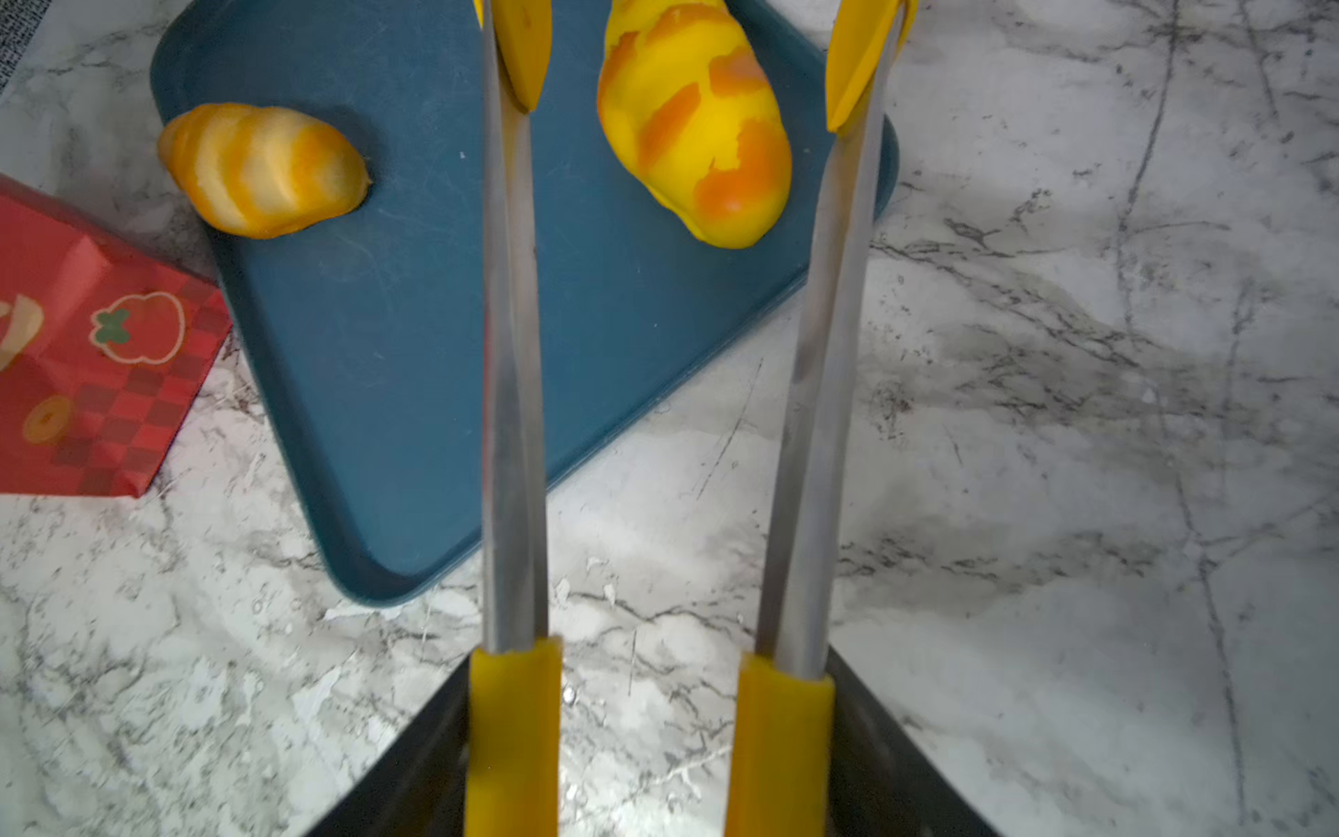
Input: The striped croissant at pixel <267, 169>: how long? Tell me briefly.
Output: About 10.0 centimetres, I think.
Input: How far is the striped croissant at pixel <267, 169> from me, looking through this camera? Answer in a sentence.
Output: The camera is 20.8 centimetres from the striped croissant at pixel <267, 169>.
Input: Depth to the dark blue tray, please. Tell me briefly.
Output: About 22.4 centimetres.
